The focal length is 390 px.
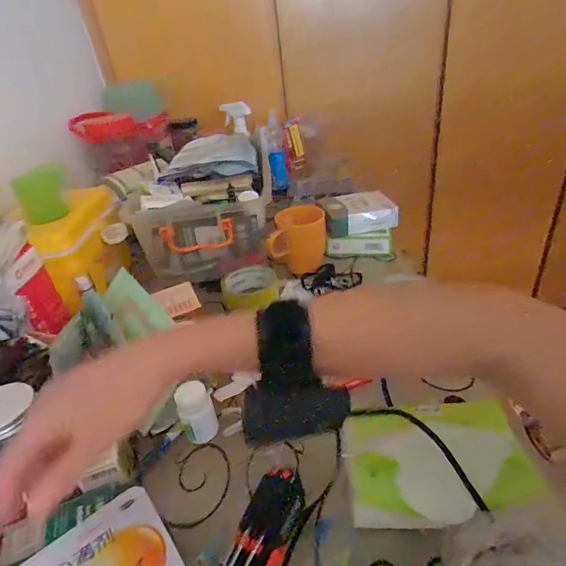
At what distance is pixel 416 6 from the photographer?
3.186 feet

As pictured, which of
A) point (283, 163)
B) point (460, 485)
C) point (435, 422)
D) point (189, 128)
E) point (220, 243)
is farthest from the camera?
point (189, 128)

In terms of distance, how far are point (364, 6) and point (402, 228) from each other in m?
0.601

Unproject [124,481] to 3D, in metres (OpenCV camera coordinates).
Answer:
(-0.156, 0.195, 0.385)

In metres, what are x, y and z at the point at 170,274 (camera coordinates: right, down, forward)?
(-0.196, -0.014, 0.684)

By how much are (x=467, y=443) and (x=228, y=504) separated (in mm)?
228

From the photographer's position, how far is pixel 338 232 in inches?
28.89

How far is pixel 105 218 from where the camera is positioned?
684mm

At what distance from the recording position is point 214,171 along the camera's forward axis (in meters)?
0.690

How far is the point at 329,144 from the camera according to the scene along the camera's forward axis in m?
1.170

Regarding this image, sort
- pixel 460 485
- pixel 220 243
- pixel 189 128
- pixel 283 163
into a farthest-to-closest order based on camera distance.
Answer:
pixel 189 128 > pixel 283 163 > pixel 220 243 > pixel 460 485

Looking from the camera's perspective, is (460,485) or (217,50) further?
(217,50)

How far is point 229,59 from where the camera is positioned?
1.245 meters

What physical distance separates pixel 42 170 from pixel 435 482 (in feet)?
2.259

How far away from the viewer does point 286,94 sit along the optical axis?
4.014ft

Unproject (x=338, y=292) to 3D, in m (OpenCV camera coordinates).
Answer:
(0.088, 0.016, 0.625)

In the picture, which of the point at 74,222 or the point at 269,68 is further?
the point at 269,68

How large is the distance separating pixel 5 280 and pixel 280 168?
714mm

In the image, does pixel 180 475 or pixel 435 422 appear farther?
pixel 180 475

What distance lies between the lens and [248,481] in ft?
1.281

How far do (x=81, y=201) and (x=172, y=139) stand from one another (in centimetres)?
60.3

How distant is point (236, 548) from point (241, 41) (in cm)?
131.1

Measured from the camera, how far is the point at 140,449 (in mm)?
414
